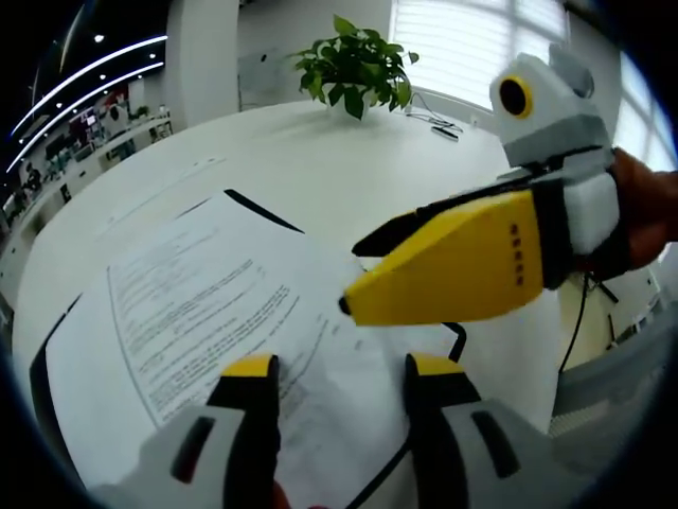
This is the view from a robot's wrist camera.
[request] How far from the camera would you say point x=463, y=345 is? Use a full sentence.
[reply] From the look of it, point x=463, y=345 is 14.0 centimetres from the camera.
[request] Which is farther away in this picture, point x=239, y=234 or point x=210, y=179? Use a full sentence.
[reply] Of point x=239, y=234 and point x=210, y=179, the one sitting further away is point x=210, y=179.
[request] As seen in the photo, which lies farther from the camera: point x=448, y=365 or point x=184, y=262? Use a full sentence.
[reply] From the camera's viewpoint, the farther of point x=448, y=365 and point x=184, y=262 is point x=184, y=262.
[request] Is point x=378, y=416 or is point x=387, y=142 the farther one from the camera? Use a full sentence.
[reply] Of point x=378, y=416 and point x=387, y=142, the camera is farther from point x=387, y=142.
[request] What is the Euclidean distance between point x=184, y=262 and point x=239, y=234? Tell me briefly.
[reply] The distance separating point x=184, y=262 and point x=239, y=234 is roughly 6.1 centimetres.
